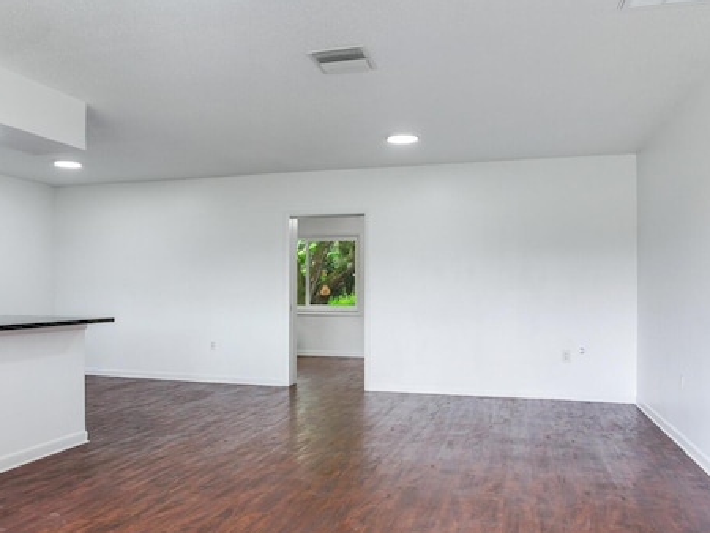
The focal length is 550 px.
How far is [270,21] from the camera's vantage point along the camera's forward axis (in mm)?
2550

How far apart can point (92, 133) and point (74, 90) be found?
0.97 metres

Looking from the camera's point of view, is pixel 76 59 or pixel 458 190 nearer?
pixel 76 59

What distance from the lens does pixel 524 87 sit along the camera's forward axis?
3335mm

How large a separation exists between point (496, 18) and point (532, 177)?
2.96m

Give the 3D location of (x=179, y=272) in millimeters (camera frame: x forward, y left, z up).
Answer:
(6391, 2016, -76)

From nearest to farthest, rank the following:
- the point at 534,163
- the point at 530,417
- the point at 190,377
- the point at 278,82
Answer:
1. the point at 278,82
2. the point at 530,417
3. the point at 534,163
4. the point at 190,377

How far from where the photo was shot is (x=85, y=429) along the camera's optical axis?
13.3 ft

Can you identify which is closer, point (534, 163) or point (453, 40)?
point (453, 40)

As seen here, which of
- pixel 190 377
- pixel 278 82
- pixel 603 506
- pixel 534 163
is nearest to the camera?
pixel 603 506

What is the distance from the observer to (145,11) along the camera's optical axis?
97.6 inches

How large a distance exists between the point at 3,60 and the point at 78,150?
77 centimetres

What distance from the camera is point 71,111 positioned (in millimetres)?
3633

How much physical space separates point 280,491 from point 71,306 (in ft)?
16.6

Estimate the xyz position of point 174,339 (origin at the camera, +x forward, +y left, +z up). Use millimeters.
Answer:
(6386, 2085, -861)

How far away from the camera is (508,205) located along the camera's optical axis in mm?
5288

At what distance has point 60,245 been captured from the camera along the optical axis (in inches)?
271

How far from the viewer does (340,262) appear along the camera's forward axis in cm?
878

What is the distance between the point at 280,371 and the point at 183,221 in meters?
2.04

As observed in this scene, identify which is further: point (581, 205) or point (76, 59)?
point (581, 205)

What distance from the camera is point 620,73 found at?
10.2ft

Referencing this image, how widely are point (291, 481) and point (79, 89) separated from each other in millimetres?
2657

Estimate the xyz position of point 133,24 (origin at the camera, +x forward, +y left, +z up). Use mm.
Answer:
(2603, 1002, 1092)
